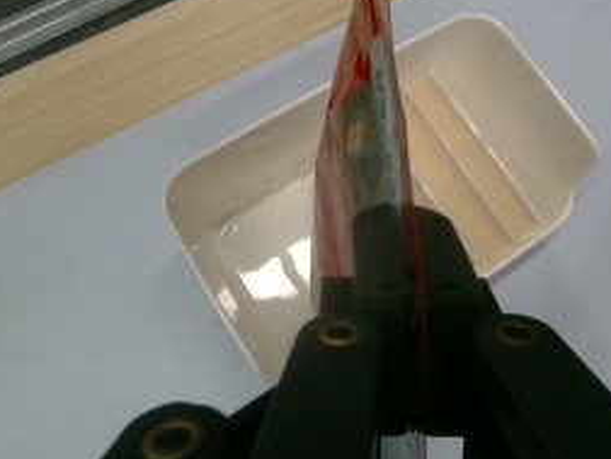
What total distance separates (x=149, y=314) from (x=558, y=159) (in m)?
0.289

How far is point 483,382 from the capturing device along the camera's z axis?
0.218 feet

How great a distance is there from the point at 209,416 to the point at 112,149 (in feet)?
1.199

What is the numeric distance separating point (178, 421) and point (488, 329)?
0.042 m

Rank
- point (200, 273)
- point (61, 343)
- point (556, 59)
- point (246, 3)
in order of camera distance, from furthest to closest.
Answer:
point (246, 3)
point (556, 59)
point (61, 343)
point (200, 273)

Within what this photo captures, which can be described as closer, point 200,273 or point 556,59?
point 200,273

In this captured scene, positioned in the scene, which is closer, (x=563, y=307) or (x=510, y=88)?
(x=510, y=88)

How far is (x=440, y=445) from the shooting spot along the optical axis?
34.4 cm

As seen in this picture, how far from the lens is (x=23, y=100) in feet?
1.400

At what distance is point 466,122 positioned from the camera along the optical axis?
1.084 ft

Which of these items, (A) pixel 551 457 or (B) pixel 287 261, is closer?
(A) pixel 551 457

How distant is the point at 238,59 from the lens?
437mm

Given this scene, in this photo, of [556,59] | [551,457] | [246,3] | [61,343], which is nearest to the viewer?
[551,457]

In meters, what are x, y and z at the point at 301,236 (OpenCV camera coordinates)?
(-0.002, 0.005, 0.376)

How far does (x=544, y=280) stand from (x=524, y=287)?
0.63 inches

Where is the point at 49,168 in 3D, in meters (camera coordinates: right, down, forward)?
(-0.183, -0.044, 0.391)

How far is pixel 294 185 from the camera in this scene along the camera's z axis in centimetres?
38.4

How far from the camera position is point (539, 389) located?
0.192 feet

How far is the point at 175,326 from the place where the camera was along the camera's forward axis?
36.4cm

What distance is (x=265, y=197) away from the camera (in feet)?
1.248

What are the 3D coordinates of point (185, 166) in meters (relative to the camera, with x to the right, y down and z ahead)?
(-0.064, -0.035, 0.292)

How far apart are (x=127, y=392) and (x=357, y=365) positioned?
1.066 ft

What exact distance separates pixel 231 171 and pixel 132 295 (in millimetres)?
115
